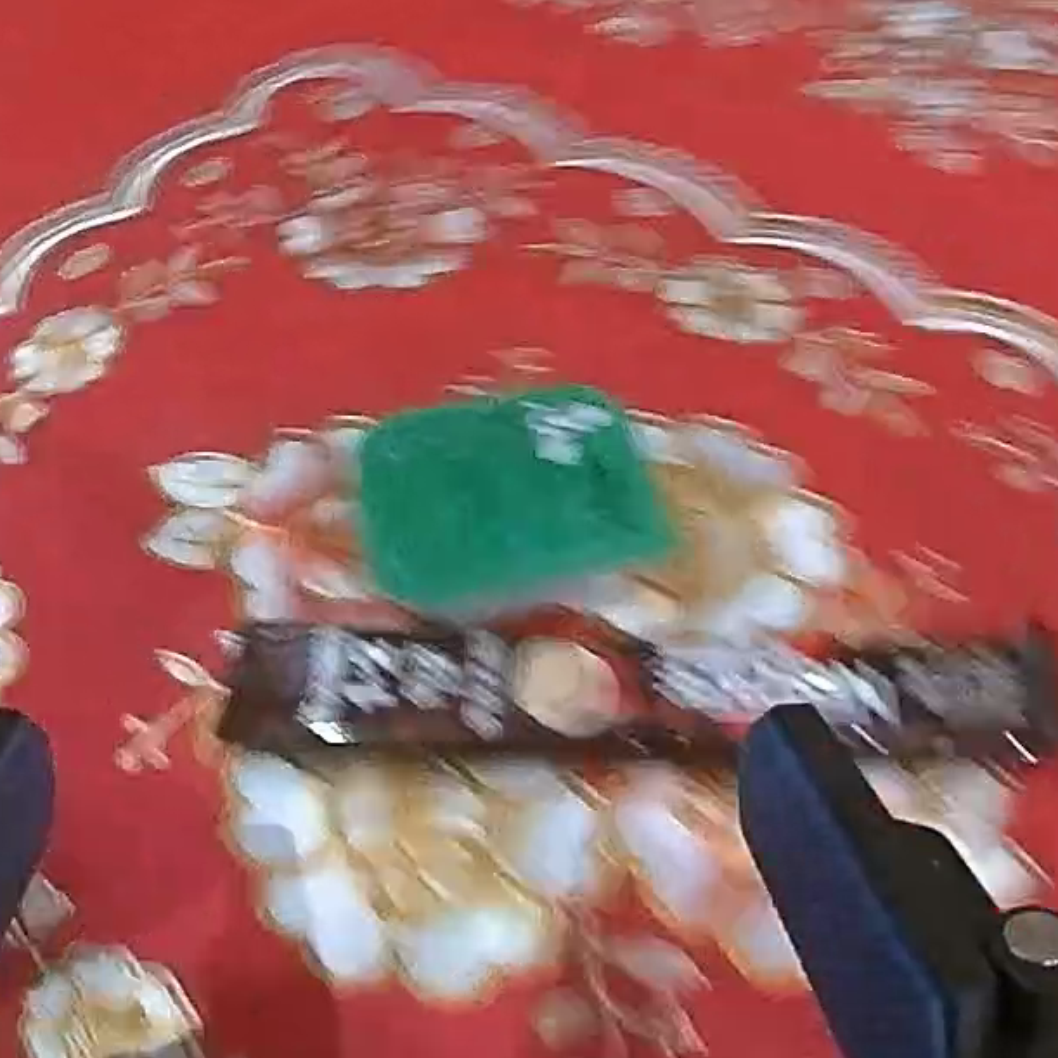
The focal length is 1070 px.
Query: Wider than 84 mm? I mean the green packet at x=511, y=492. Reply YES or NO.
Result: NO
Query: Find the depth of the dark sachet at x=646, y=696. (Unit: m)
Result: The camera is 0.166 m from the dark sachet at x=646, y=696.
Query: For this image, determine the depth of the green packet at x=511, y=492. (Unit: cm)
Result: Maybe 18.6 cm.
